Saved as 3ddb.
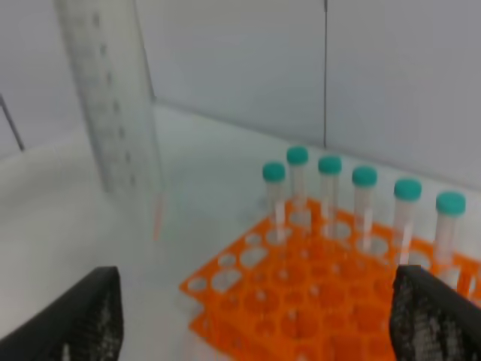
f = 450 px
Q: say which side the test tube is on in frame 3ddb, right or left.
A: right
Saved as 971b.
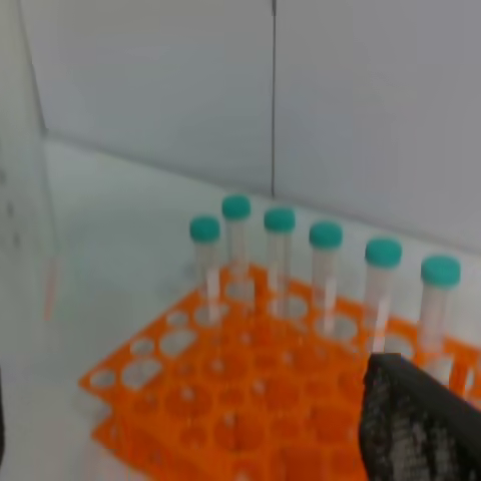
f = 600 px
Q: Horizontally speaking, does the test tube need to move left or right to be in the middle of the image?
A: left
